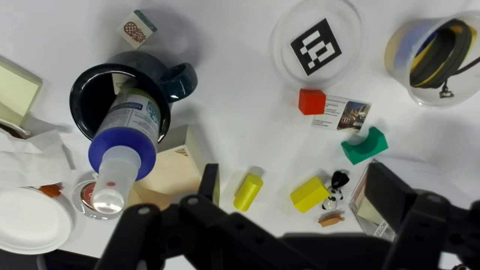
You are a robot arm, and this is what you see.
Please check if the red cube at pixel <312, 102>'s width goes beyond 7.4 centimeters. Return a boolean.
false

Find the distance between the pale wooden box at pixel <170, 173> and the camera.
45.3 centimeters

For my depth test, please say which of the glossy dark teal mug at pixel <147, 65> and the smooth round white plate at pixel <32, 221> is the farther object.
the smooth round white plate

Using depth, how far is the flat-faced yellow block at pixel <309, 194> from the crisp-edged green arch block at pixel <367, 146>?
12.5 centimeters

